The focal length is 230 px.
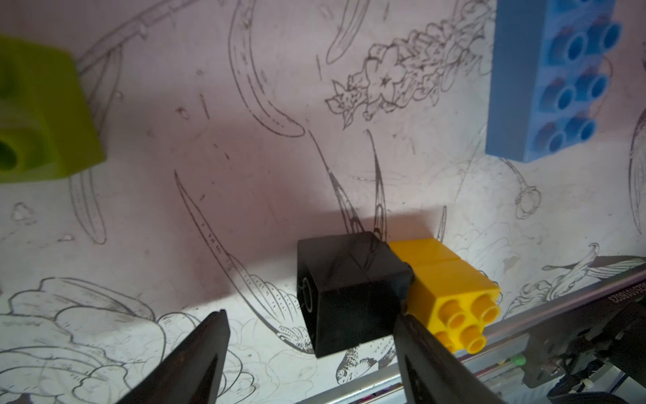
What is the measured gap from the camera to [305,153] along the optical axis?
0.094 meters

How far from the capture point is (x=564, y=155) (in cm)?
13.1

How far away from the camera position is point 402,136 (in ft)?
0.335

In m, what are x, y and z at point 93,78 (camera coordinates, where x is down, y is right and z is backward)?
(-0.035, -0.068, -0.070)

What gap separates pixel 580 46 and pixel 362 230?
0.354 ft

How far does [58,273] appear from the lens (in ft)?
0.287

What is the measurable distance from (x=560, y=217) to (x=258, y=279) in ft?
0.644

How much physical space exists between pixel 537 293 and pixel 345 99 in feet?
0.695

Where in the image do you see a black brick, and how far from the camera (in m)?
(346, 294), 0.082 m

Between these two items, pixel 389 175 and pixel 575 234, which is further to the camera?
pixel 575 234

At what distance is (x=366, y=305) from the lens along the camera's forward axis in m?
0.086

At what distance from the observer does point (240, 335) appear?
120mm

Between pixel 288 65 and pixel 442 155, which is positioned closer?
pixel 288 65

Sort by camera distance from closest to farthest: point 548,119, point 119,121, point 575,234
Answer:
point 119,121
point 548,119
point 575,234

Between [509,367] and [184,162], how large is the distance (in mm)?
296

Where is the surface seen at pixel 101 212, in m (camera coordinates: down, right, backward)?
(0.005, -0.078, -0.084)

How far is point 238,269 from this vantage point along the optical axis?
0.106m

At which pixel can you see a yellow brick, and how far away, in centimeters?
(451, 290), 9.1 centimeters

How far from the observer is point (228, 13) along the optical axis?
0.073 meters
